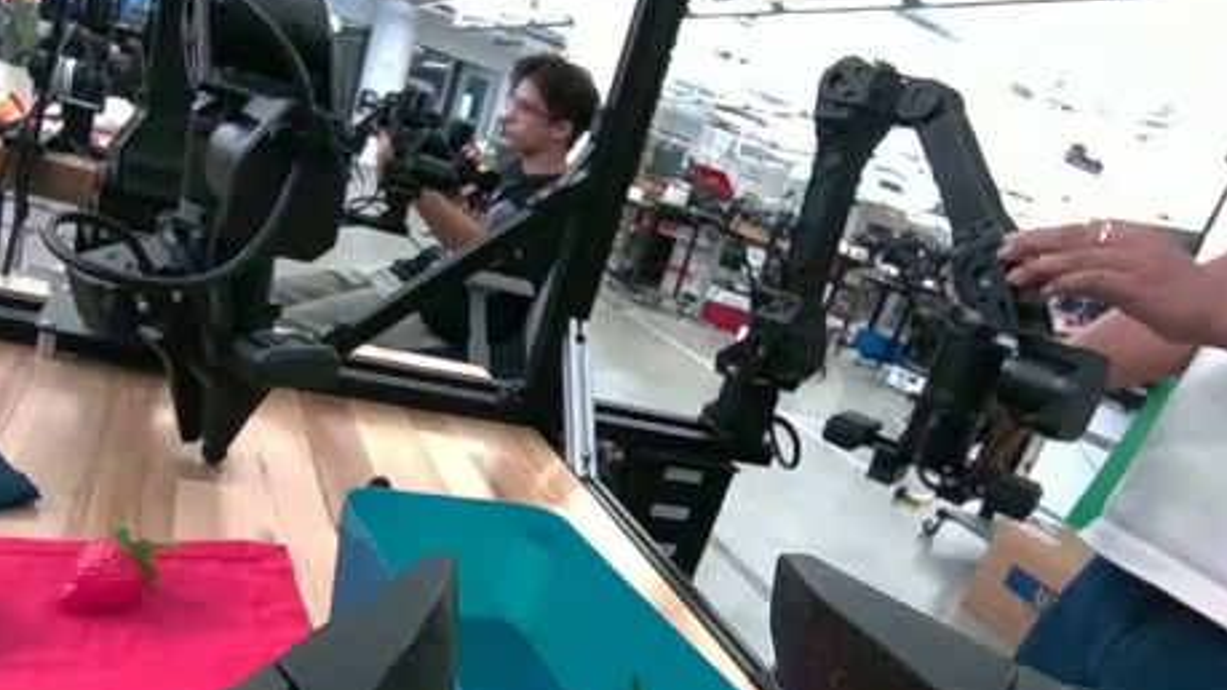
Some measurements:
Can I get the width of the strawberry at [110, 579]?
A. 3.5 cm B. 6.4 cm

A.

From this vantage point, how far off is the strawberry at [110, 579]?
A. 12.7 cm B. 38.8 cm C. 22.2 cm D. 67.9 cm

B.

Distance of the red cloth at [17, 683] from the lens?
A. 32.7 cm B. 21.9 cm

A.

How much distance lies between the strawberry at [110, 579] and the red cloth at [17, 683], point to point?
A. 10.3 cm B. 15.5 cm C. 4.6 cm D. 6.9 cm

D.

